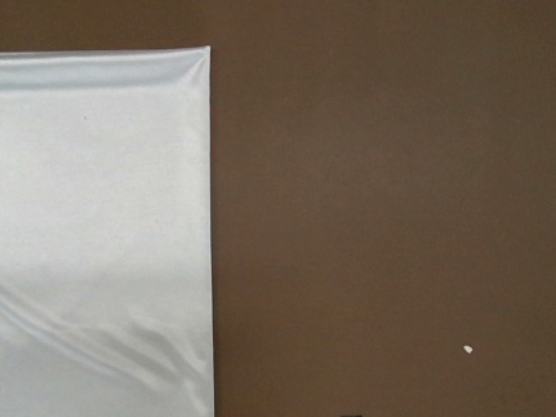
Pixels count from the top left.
Prompt: Checking: how far is the cloth seen at (x=5, y=216) from my camera right now, in mm? Digits only.
Response: 539

Prompt: Not the pixel distance, the real one: how far is the point at (x=212, y=62) from the cloth seen at (x=5, y=216), in mm? Digits only.
Response: 289

Prompt: Work out how far the point at (x=253, y=390) is from the camera's viewpoint. (in mm) Digits only.
Response: 560

Prompt: Find the distance between the point at (x=543, y=81) and the camera. (in mm) Digits only.
Response: 570

Prompt: what is distance of the point at (x=280, y=191) to the camera
(in mm) Digits only.
Response: 563

Prompt: Depth estimate for the point at (x=325, y=234), please. (in mm) Digits only.
Response: 566

Prompt: Can you tell how far the point at (x=199, y=89) is from the camera, in mm? Digits only.
Response: 552

